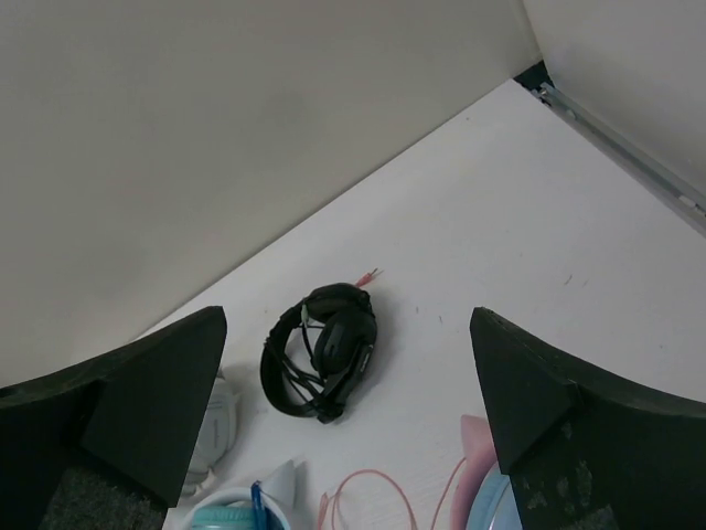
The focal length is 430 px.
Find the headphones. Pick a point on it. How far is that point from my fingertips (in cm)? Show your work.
Where the fingertips would meet: pixel (345, 317), depth ≈ 14.9 cm
Headphones: pixel (342, 352), depth ≈ 49.8 cm
Forward = object depth - fingertip depth = 49.8 - 14.9 = 34.9 cm
Right of the fingertips ≈ -1.7 cm
Down from the fingertips ≈ 8.5 cm
Distance = √(forward² + right² + down²) = √(34.9² + (-1.7)² + 8.5²) = 36.0 cm
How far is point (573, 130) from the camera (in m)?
0.561
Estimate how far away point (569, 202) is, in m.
0.510
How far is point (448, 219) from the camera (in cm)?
59.7
